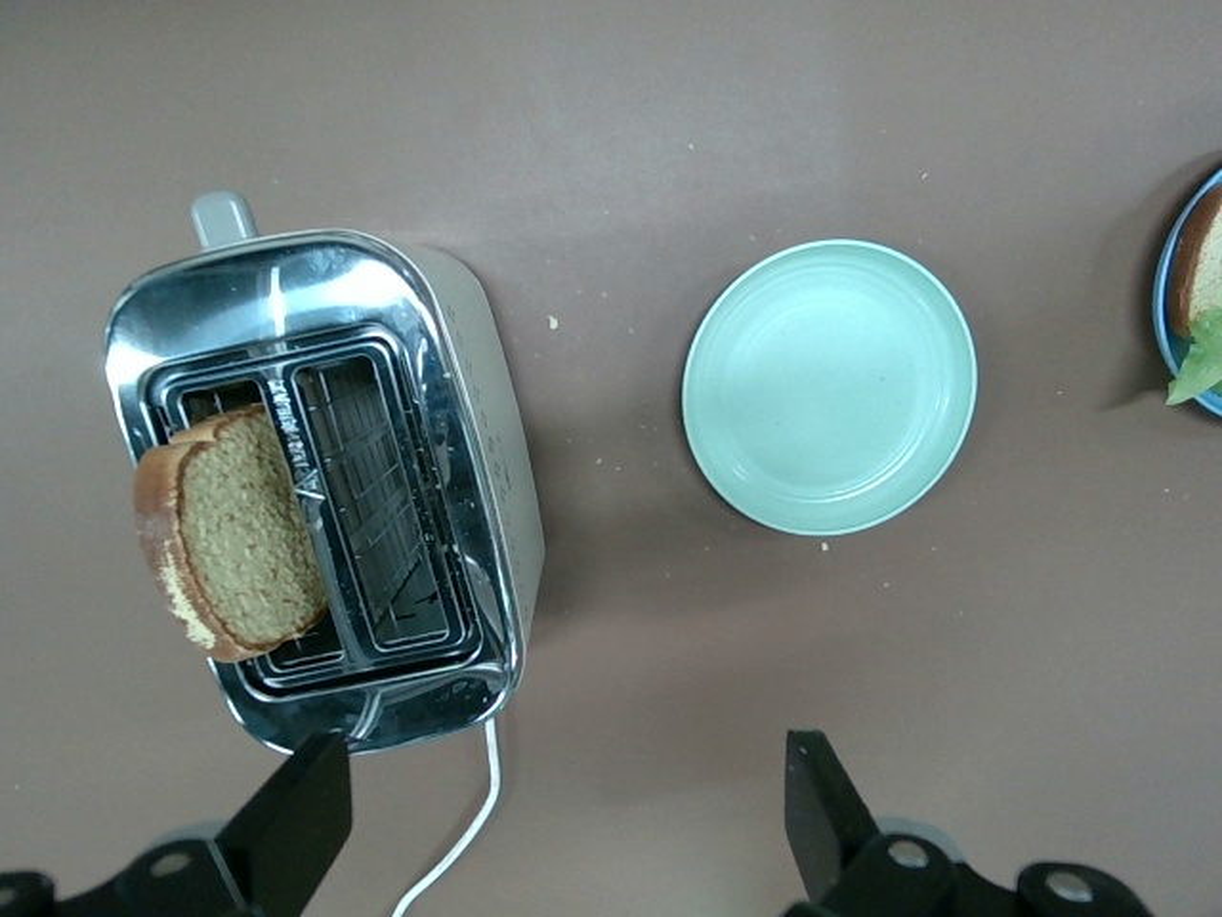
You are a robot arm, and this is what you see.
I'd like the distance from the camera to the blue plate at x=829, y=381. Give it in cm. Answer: roughly 51.1cm
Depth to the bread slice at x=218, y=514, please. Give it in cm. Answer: roughly 30.9cm
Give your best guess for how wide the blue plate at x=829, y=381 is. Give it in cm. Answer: roughly 19.9cm
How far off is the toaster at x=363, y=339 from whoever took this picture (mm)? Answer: roughly 318mm
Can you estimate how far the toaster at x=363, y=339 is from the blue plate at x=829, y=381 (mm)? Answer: roughly 321mm
